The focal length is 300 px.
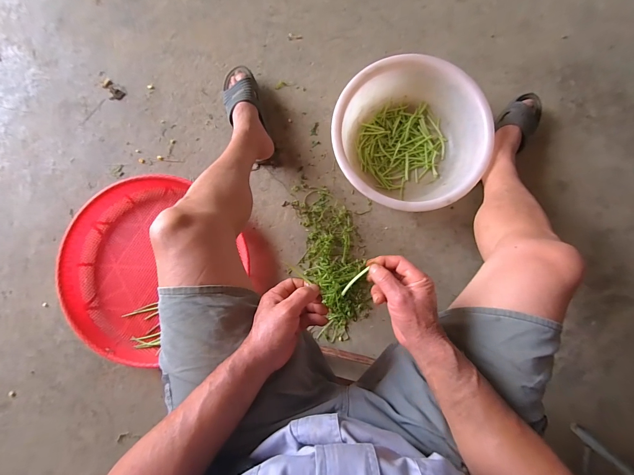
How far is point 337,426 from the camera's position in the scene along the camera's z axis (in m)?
0.34

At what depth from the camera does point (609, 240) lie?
0.84m

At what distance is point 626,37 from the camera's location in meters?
0.88

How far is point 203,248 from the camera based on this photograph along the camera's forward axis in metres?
0.41

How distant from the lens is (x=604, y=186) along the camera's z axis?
0.83 m

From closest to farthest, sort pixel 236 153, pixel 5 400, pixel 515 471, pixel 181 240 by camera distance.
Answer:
1. pixel 515 471
2. pixel 181 240
3. pixel 236 153
4. pixel 5 400

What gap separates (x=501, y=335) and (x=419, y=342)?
12.1 cm

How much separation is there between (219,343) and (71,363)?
68.4 cm

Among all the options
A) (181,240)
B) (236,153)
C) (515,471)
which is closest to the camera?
(515,471)

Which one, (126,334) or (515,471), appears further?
(126,334)

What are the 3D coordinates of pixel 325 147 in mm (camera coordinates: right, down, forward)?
(22, -246, 827)

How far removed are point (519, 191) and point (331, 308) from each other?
49.3cm

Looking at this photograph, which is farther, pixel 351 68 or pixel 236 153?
pixel 351 68

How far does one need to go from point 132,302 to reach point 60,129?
0.50 m

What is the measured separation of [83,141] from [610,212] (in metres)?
1.45

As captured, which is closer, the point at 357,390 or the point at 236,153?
the point at 357,390

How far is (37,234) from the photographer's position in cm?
78.2

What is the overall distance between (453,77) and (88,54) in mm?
954

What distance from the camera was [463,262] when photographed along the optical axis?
80.6 centimetres

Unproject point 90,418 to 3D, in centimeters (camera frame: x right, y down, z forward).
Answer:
(-59.0, 47.2, 78.9)

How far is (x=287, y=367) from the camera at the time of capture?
416 mm

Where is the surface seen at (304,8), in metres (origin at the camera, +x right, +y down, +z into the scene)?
(-0.036, -0.638, 0.843)

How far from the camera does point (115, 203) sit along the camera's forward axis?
0.78 meters
